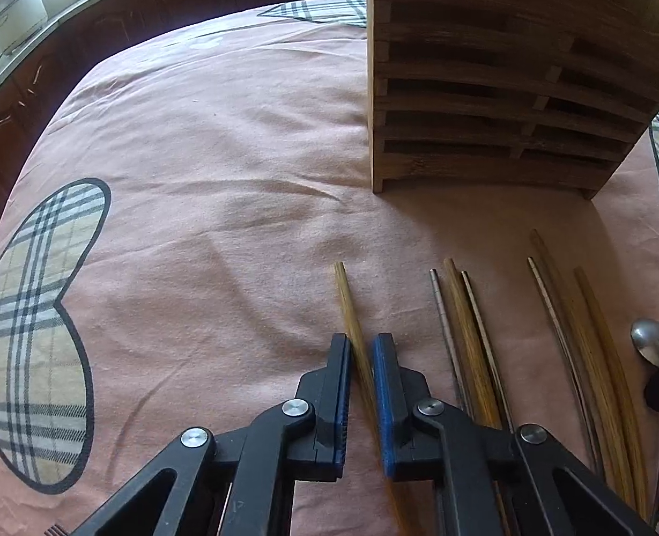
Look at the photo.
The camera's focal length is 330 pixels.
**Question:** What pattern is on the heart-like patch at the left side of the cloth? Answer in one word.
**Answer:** Plaid

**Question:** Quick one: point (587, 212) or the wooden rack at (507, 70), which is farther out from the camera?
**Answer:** point (587, 212)

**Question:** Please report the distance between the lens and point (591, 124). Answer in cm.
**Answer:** 12.4

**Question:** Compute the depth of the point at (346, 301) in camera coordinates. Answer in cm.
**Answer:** 15.0

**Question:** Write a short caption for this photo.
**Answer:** A robot gripper reaches for a chopstick on a pink cloth, with more sticks and a slatted wooden holder nearby.

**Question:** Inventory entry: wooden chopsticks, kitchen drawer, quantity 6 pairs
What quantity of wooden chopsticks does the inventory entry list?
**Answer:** 6 pairs

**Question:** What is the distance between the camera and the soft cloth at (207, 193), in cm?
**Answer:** 18.8

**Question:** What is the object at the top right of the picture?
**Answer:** It is a slatted wooden holder or rack.

